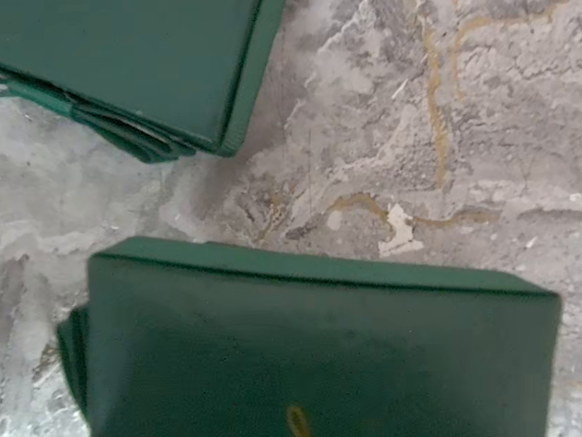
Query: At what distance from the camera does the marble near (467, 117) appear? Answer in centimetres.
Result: Looks like 13.3 centimetres.
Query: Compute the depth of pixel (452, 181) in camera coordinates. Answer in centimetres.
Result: I'd estimate 13.4 centimetres.
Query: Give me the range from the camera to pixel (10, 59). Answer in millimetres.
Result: Around 109 millimetres.
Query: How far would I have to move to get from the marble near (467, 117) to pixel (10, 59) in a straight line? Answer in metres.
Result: Roughly 0.115 metres in a straight line.
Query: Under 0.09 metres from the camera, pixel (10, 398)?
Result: Nope
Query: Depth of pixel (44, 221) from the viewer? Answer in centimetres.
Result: Depth: 14.8 centimetres.
